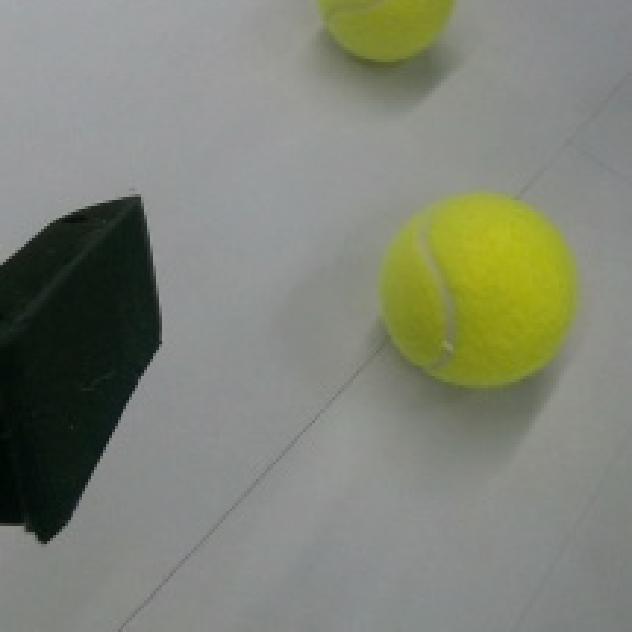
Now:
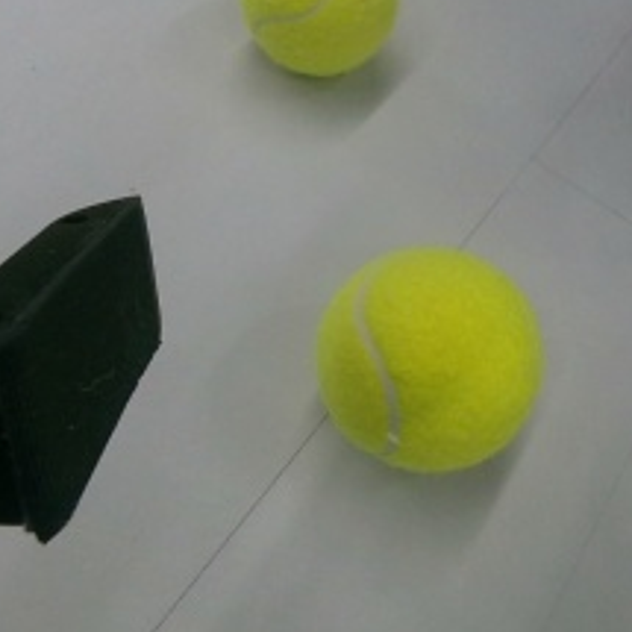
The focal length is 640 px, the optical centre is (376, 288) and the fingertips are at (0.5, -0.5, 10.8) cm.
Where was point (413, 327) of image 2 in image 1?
[469, 248]
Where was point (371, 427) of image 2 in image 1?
[429, 336]
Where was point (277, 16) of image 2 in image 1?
[349, 4]
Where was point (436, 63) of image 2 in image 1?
[486, 54]
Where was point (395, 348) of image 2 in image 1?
[454, 265]
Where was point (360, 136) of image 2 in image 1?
[415, 116]
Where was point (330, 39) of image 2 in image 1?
[395, 27]
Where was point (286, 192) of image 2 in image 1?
[349, 159]
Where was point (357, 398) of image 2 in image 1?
[418, 310]
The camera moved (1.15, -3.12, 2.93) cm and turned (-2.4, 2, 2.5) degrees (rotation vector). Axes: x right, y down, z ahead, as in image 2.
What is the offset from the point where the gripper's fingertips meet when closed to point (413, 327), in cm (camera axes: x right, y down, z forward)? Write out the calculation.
Match in image 1: (469, 248)
Lens distortion: small
Corrected for the turn = (469, 248) rotated by (2.4, -2, -2.5) degrees = (444, 218)
Parallax in y = 218 − 327 = -109 px
Pixels from centre = 218 − 288 = -70 px
Depth = (focal length × move down − pixels from centre × move ahead) / parallax = (640 × (-3.12) − (-70) × 2.93) / (-109) = (-1996.8 − (-205.1)) / (-109) = -1791.7 / (-109) = 16.4 cm
Right of the camera = (x − centre x) × depth / focal length = (413 − 376) × 16.4 / 640 = 0.9 cm
Down from the camera = (y − centre y) × depth / focal length = (327 − 288) × 16.4 / 640 = 1.0 cm
Offset = (right, down, depth) − fingertips = (0.9, 1.0, 16.4) − (0.5, -0.5, 10.8) = (0.4, 1.5, 5.6) cm
If I closed now, would that point be between the fingertips? no
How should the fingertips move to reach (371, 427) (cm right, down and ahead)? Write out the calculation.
Match in image 1: (429, 336)
Lens distortion: small
Corrected for the turn = (429, 336) rotated by (2.4, -2, -2.5) degrees = (408, 307)
Parallax in y = 307 − 427 = -120 px
Pixels from centre = 307 − 288 = 19 px
Depth = (focal length × move down − pixels from centre × move ahead) / parallax = (640 × (-3.12) − 19 × 2.93) / (-120) = (-1996.8 − 55.67) / (-120) = -2052.47 / (-120) = 17.1 cm
Right of the camera = (x − centre x) × depth / focal length = (371 − 376) × 17.1 / 640 = -0.1 cm
Down from the camera = (y − centre y) × depth / focal length = (427 − 288) × 17.1 / 640 = 3.7 cm
Offset = (right, down, depth) − fingertips = (-0.1, 3.7, 17.1) − (0.5, -0.5, 10.8) = (-0.6, 4.2, 6.3) cm
If I closed now, would that point be between the fingertips? no
